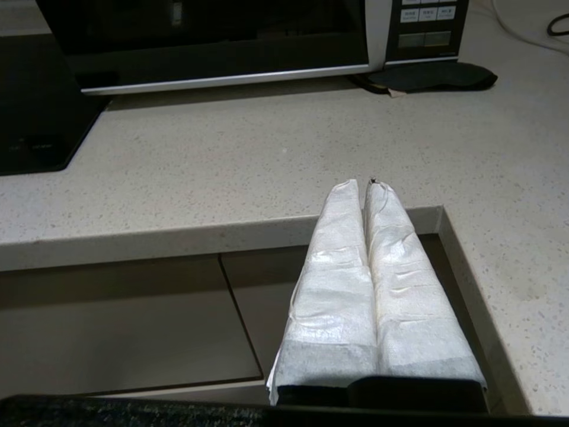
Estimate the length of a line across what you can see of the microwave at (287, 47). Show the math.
Physical span: about 47.9 cm
Opposite edges: (60, 47), (458, 47)
Span in pixels = 458 - 60 = 398 px
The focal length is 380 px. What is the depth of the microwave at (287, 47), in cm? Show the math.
Distance = focal length * physical span / span in pixels = 380 * 47.9 / 398 = 45.7 cm
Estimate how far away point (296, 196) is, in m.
0.361
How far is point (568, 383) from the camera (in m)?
0.239
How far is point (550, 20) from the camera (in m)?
0.624
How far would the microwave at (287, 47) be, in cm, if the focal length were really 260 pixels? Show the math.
Distance = focal length * physical span / span in pixels = 260 * 47.9 / 398 = 31.3 cm
